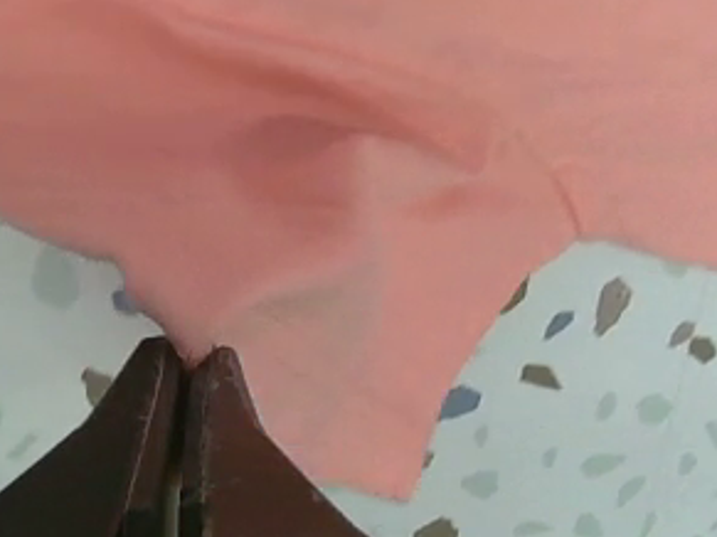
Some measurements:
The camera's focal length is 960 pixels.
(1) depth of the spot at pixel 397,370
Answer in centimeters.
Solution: 30.1 cm.
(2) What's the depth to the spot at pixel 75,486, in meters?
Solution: 0.087 m.
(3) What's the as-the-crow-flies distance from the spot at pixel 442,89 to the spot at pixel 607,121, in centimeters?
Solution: 5.4 cm.
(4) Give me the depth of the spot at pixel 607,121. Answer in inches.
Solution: 11.2 in.
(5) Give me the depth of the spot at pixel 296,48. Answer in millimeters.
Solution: 240 mm.
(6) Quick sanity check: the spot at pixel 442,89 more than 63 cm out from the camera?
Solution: No.
